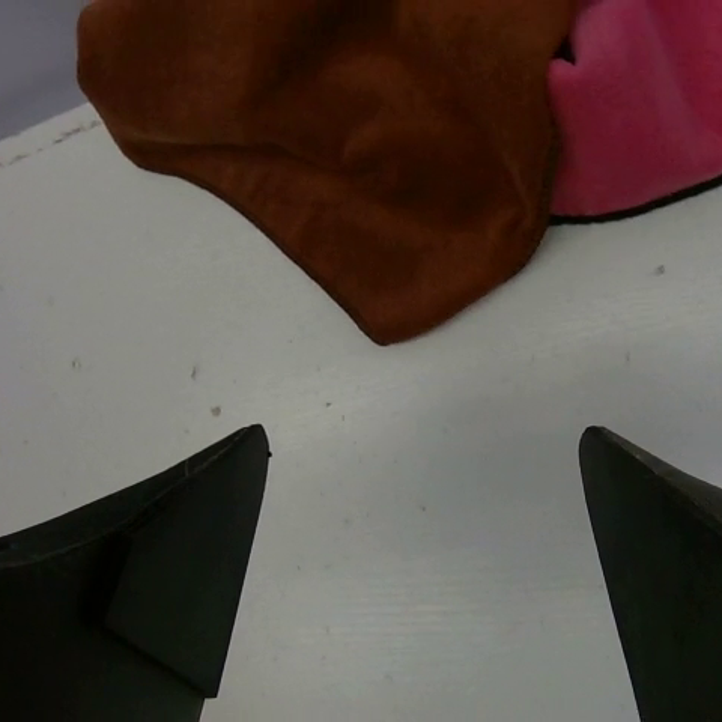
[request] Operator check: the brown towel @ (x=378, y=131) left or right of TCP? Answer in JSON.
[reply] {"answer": "left"}
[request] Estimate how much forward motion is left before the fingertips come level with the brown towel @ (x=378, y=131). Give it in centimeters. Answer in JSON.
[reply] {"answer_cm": 17.7}
